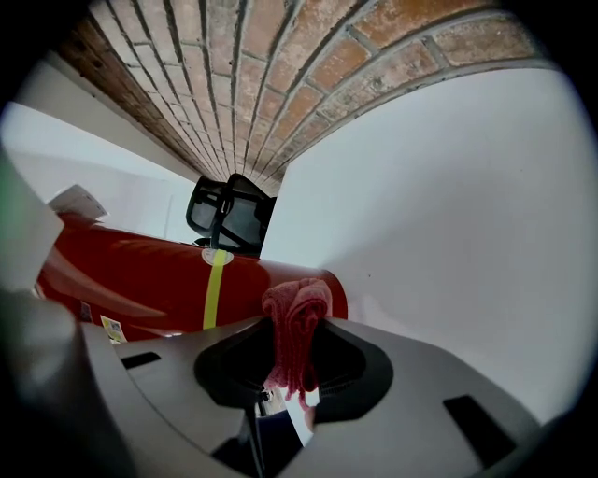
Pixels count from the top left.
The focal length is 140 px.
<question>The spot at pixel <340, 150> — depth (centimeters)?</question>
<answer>24.0</answer>
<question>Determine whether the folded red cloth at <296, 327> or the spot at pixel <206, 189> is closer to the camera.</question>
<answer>folded red cloth at <296, 327></answer>
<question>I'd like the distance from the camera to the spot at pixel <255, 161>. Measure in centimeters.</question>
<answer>64.8</answer>
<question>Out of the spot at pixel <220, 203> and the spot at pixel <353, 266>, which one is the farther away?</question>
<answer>spot at pixel <220, 203></answer>
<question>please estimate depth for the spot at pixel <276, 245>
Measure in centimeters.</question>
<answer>46.8</answer>
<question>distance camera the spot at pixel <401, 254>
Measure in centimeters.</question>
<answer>11.7</answer>
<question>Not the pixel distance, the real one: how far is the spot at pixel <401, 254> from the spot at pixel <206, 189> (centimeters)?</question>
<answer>81.5</answer>
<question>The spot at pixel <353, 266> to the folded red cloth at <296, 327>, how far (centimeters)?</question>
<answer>11.3</answer>
